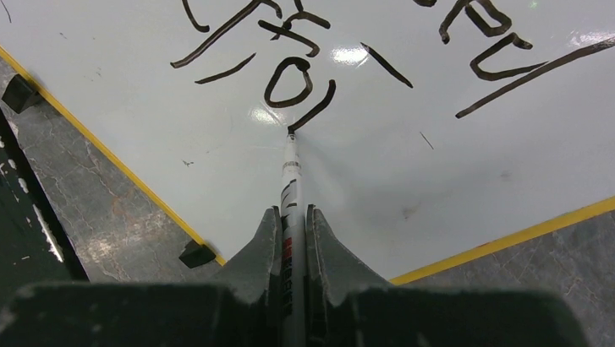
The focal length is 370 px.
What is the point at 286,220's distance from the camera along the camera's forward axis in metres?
0.121

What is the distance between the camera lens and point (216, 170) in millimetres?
217

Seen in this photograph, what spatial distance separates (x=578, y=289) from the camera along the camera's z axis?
362mm

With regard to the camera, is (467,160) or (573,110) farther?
(467,160)

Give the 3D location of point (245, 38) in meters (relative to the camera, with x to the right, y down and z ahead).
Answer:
(-0.029, -0.062, 0.168)

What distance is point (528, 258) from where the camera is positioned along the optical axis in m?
0.347

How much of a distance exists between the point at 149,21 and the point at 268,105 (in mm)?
72

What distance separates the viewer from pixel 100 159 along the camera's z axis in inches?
10.35

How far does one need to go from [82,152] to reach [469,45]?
257 millimetres

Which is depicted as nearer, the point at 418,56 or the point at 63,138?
the point at 418,56

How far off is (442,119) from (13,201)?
288 millimetres

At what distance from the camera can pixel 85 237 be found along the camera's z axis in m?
0.267

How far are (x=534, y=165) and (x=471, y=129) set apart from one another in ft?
0.102

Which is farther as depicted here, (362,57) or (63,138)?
(63,138)

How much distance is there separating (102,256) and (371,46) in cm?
24.4

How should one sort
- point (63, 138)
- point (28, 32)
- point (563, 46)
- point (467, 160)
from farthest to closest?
point (63, 138) → point (28, 32) → point (467, 160) → point (563, 46)

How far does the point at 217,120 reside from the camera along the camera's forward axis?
0.198 metres

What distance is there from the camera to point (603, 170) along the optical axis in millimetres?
151

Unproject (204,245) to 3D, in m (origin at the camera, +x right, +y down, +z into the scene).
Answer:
(-0.073, 0.051, 0.256)

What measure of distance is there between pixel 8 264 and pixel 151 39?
205mm

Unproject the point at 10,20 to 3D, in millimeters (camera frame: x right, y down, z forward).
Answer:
(-174, -89, 210)

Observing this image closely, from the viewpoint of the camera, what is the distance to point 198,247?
0.848 ft

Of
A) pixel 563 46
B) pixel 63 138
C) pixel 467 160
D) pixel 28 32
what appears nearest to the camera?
pixel 563 46
